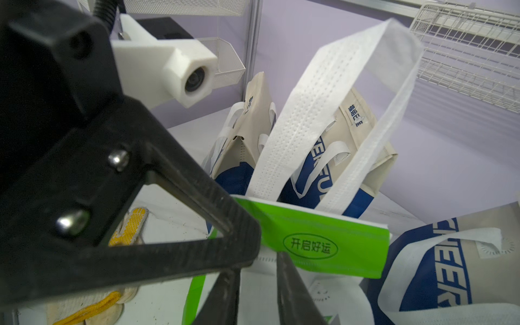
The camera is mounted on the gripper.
Query: Please say if the white handle at (410, 262) is on the left or right of the tool.
Result: right
Query: find the forward offset of the white handle at (410, 262) from the fingertips along the gripper's axis
Result: about 10.6 centimetres
